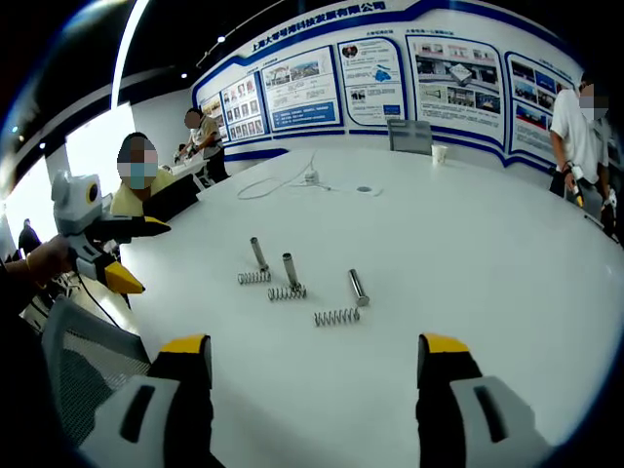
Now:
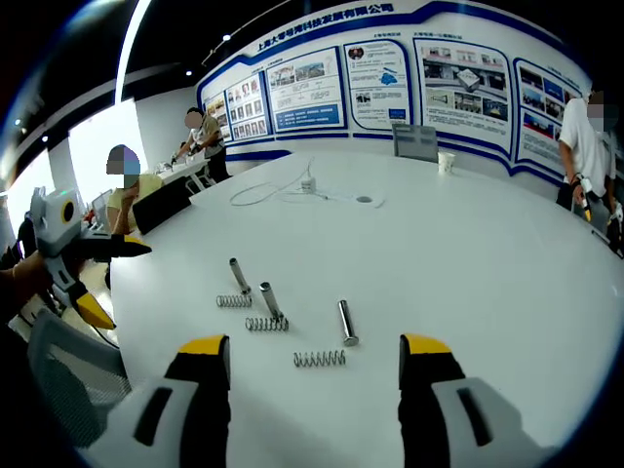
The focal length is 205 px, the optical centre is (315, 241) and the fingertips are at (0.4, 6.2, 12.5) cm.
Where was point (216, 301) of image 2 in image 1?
[238, 279]
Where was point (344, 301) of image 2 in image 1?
[354, 270]
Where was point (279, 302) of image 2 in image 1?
[296, 275]
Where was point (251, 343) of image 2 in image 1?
[272, 311]
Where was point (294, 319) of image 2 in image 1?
[311, 287]
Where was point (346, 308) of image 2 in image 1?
[356, 275]
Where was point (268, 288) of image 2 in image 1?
[289, 257]
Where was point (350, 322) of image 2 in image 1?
[360, 286]
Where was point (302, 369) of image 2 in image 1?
[321, 327]
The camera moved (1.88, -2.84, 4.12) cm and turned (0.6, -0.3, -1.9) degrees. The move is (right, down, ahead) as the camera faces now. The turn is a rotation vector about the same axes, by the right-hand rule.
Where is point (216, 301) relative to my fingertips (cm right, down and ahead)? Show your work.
Same point in image 1: (238, 279)
Lens distortion: too large to triangulate
Depth by eye ~ 25.9 cm
Right of the camera ~ -14.1 cm
Down from the camera ~ 8.6 cm
Offset = (right, down, depth) - fingertips = (-14.1, 8.6, 25.9) - (0.4, 6.2, 12.5) = (-14.5, 2.4, 13.4) cm
If I closed now, would that point be between the fingertips? no
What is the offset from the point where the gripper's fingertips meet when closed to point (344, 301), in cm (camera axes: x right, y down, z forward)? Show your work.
Same point in image 1: (354, 270)
Lens distortion: too large to triangulate
Depth by eye ~ 24.0 cm
Right of the camera ~ 3.5 cm
Down from the camera ~ 7.4 cm
Offset = (right, down, depth) - fingertips = (3.5, 7.4, 24.0) - (0.4, 6.2, 12.5) = (3.1, 1.2, 11.5) cm
If I closed now, would that point be between the fingertips? no
